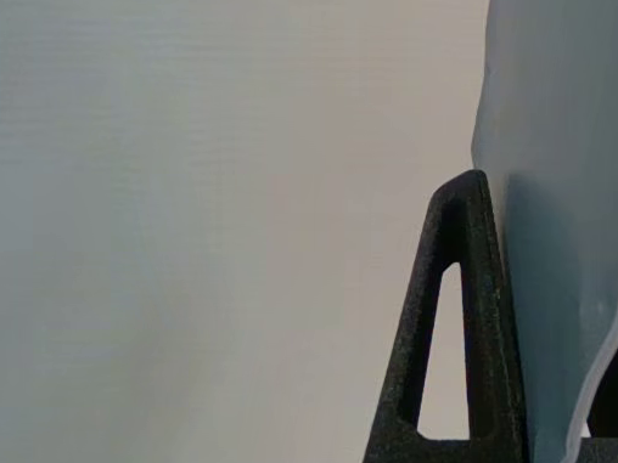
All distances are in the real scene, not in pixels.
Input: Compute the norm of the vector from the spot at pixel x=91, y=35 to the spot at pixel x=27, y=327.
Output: 7.0 centimetres
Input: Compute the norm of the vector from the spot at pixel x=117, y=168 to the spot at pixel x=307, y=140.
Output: 5.3 centimetres
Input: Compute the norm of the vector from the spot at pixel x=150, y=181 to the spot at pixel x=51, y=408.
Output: 6.4 centimetres
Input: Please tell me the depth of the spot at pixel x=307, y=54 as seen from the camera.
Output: 20.6 centimetres
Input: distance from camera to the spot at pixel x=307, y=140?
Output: 21.9 centimetres
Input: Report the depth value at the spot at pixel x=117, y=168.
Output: 19.0 centimetres
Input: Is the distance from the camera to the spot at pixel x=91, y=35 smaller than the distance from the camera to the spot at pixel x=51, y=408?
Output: Yes
